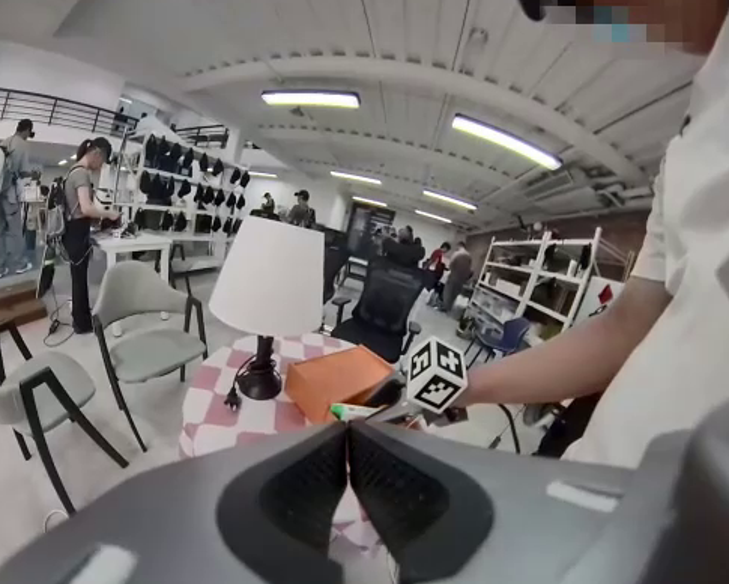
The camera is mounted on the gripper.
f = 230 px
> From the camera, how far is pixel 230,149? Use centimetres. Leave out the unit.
346.3
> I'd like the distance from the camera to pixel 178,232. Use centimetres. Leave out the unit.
250.1
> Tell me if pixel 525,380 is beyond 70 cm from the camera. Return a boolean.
false
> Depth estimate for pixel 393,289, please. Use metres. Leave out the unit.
1.847
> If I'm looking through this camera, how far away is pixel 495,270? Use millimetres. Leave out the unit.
4181
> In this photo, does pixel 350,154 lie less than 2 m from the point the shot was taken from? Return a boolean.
false
